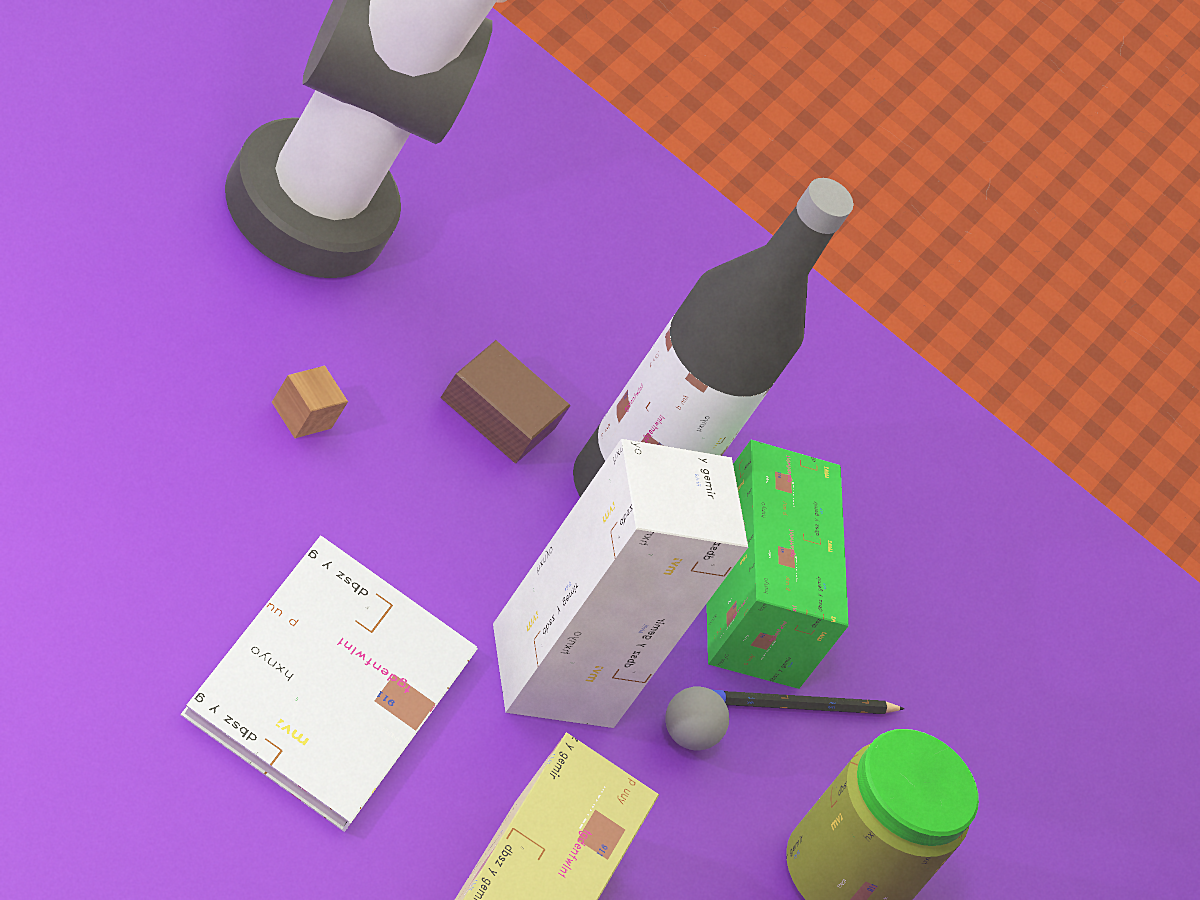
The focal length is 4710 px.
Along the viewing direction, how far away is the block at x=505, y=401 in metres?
3.02 m.

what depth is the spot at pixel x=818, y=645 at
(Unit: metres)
2.98 m.

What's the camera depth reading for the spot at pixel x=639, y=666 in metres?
2.87 m.

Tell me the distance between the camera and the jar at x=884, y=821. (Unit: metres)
2.83 m.

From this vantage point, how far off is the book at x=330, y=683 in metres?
2.84 m.

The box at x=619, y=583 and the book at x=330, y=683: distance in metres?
0.19 m.

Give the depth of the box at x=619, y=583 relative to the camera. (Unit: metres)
2.80 m.

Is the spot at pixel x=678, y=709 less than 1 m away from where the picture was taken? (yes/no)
No.

